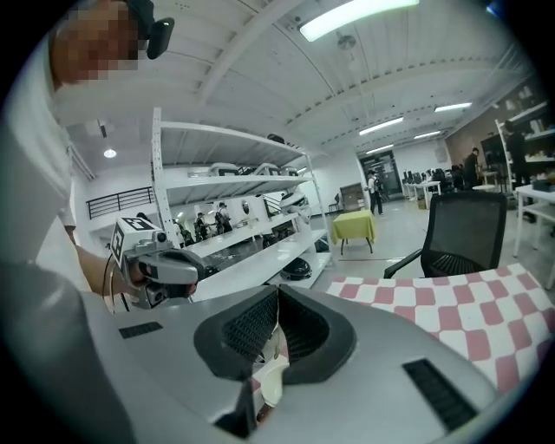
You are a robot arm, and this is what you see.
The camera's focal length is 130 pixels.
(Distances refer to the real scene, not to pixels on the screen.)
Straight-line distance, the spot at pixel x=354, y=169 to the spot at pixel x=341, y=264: 14.0 ft.
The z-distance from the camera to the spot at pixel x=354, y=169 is 14.9 ft.
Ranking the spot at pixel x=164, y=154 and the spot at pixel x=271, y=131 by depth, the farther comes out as the spot at pixel x=271, y=131.
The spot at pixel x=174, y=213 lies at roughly 19.6 ft from the camera.
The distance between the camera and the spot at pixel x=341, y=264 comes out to 6.5 ft.
